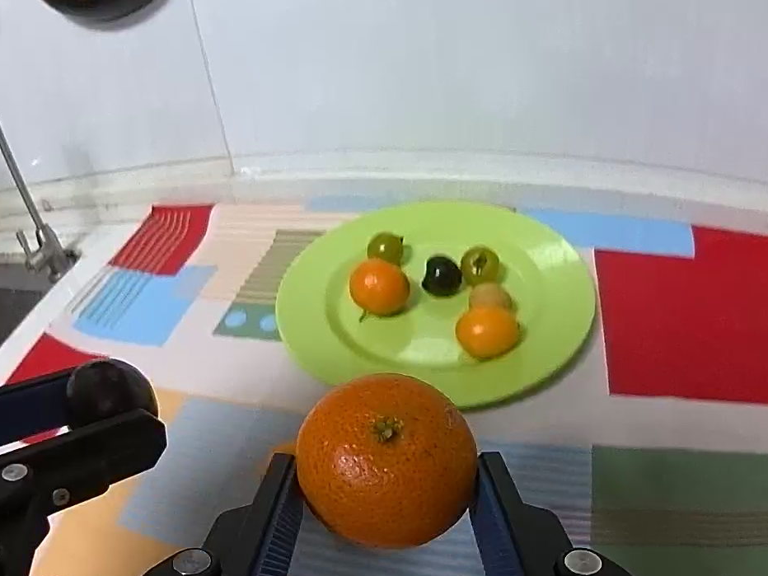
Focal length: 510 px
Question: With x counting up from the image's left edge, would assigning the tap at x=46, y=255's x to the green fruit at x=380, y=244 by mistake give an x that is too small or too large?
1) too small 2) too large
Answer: 1) too small

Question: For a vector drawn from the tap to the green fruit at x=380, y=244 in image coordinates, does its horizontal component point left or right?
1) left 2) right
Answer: 2) right

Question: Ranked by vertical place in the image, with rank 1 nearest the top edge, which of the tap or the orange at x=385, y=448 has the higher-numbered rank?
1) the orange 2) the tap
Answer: 1) the orange

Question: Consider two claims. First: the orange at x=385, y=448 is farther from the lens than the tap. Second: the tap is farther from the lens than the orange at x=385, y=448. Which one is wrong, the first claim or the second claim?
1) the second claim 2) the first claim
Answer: 2) the first claim

